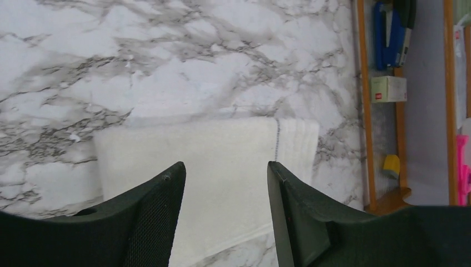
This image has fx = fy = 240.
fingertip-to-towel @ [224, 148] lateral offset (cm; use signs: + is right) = -0.9
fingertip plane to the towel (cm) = 10.9
